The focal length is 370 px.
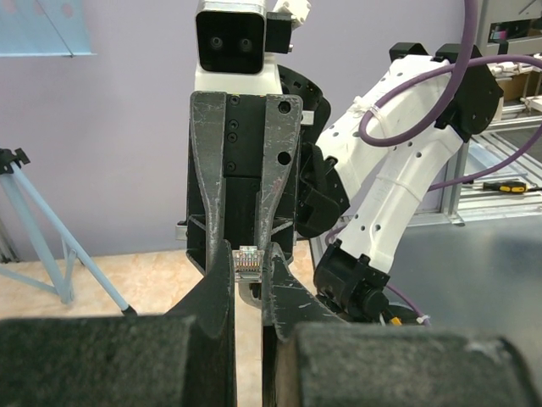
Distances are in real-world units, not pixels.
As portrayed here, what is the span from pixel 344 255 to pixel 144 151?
47.3cm

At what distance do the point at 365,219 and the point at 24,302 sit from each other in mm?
658

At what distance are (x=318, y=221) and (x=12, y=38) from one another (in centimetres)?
45.8

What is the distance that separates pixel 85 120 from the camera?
702 mm

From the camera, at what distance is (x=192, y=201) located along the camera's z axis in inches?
8.84

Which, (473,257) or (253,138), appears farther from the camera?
(473,257)

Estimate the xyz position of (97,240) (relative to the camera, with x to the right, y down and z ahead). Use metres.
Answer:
(-0.409, 0.087, 0.839)

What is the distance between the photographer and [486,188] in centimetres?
86.1

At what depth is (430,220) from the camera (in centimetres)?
77.5

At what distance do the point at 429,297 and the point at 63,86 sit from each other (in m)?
0.751

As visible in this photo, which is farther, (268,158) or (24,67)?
(24,67)

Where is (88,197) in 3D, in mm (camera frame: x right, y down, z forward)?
(-404, -14, 786)

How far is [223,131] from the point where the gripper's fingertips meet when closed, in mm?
86

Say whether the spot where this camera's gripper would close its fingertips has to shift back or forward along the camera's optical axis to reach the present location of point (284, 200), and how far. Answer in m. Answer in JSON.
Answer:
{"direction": "forward", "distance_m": 0.072}

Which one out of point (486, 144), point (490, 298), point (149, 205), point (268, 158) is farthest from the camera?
point (486, 144)

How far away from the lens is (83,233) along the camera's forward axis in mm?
830

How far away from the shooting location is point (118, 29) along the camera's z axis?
62.3cm

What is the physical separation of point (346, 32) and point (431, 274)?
0.442 m

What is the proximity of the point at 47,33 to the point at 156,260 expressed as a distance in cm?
45.2

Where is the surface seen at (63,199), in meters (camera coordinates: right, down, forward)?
(-0.463, -0.008, 0.786)

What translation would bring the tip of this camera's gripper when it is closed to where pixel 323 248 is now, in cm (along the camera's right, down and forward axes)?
(11.2, 7.0, 58.9)

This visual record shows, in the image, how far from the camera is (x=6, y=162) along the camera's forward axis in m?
0.494

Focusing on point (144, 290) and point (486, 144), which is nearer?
point (144, 290)

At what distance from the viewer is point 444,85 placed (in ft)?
1.303

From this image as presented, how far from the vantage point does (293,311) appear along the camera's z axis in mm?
80

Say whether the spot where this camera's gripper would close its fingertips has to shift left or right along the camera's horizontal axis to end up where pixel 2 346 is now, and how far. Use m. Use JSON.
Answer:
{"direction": "left", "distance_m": 0.016}

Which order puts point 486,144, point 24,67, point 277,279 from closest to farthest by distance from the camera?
point 277,279
point 24,67
point 486,144
